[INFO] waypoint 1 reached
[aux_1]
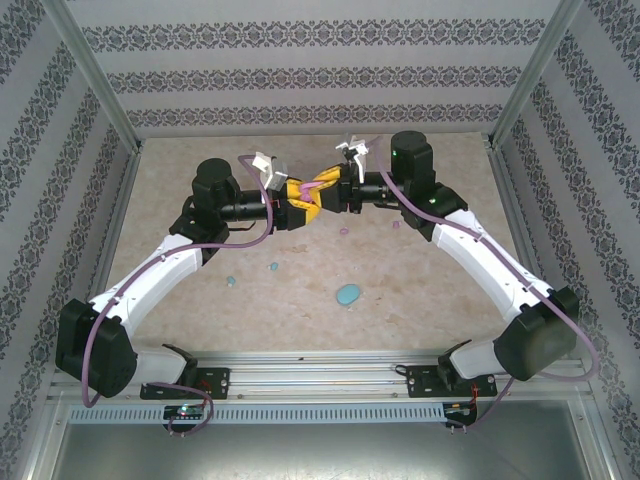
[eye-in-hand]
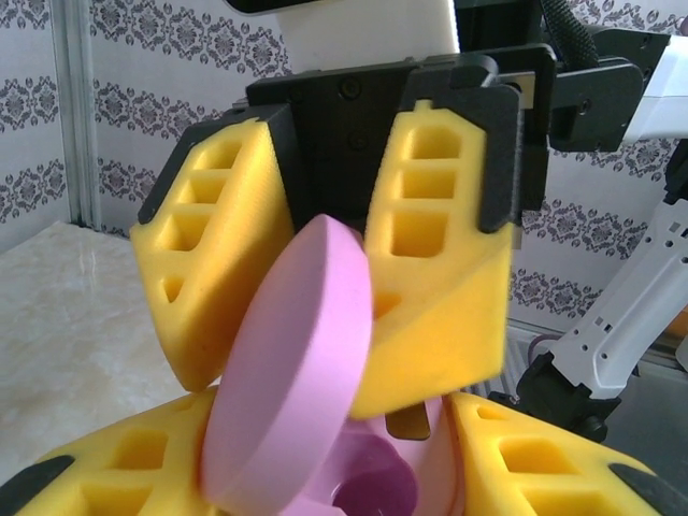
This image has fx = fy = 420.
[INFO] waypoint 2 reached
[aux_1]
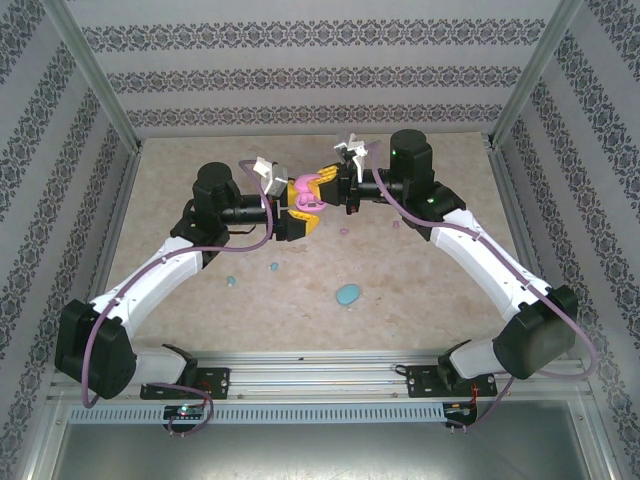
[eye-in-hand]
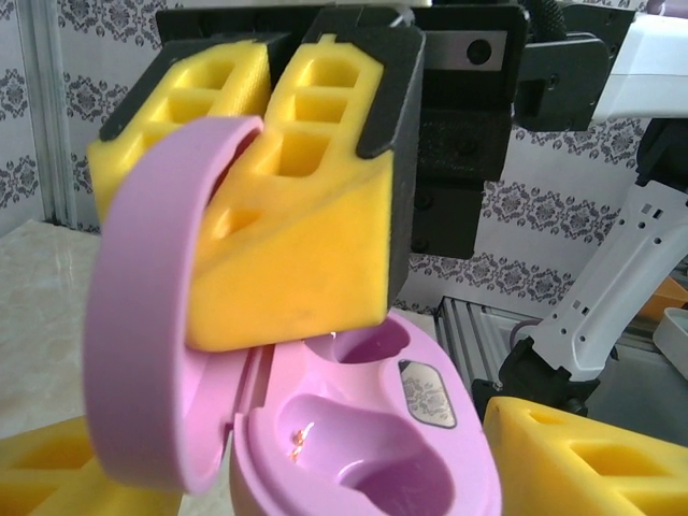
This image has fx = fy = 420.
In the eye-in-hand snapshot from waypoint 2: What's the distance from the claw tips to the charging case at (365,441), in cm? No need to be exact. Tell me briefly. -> Estimated at 3 cm.
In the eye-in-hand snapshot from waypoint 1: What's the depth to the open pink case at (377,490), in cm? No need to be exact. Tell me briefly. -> Roughly 8 cm.
